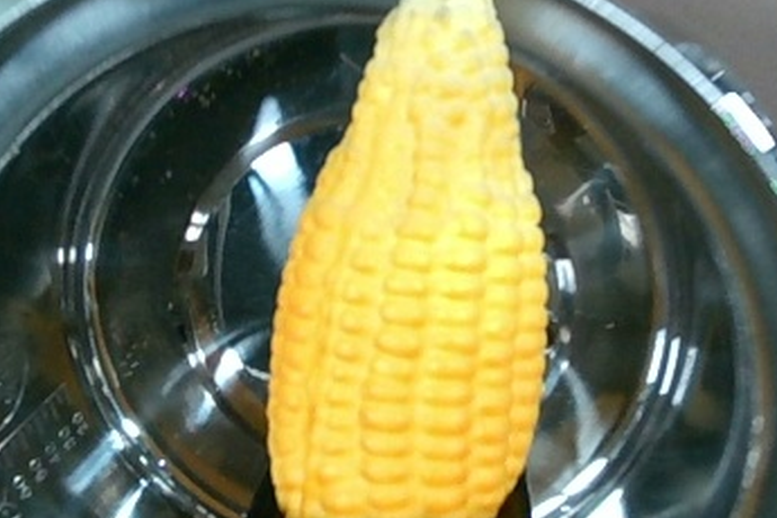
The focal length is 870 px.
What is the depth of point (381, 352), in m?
0.117
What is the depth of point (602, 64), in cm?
18.3
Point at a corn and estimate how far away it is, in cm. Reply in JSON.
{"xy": [408, 343], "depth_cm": 11.7}
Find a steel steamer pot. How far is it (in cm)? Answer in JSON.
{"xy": [48, 336], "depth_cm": 24.9}
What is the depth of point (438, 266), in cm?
11.8
